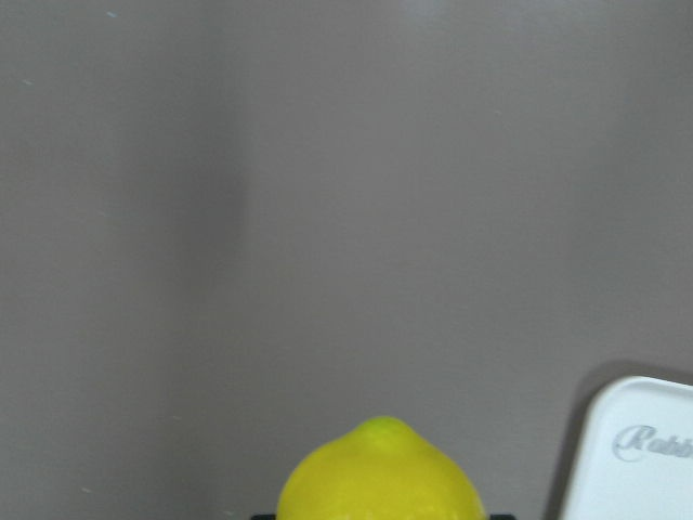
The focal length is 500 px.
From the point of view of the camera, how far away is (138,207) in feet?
1.030

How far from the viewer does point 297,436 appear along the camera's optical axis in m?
0.335

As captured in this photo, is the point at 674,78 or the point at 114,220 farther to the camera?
the point at 674,78

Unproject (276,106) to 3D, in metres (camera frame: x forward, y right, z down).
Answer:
(0.317, -0.044, -0.098)

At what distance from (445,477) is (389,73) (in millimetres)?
257

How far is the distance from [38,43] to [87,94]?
0.132 ft

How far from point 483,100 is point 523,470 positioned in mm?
253

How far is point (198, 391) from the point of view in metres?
0.327

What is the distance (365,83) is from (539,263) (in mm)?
166

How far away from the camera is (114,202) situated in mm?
312

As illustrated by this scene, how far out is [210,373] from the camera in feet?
1.072

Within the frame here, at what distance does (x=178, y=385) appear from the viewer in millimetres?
325

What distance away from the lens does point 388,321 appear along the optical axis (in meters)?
0.334

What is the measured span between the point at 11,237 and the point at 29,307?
1.73 inches

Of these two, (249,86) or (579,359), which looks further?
(579,359)

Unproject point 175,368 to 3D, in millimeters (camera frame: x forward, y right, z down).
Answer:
(325, -110, 68)

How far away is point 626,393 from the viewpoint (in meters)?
0.351

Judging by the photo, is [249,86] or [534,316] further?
[534,316]

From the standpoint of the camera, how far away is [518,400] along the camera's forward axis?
0.345 metres

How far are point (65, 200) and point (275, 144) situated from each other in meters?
0.133

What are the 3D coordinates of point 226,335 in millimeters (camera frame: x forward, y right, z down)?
(326, -78, 47)
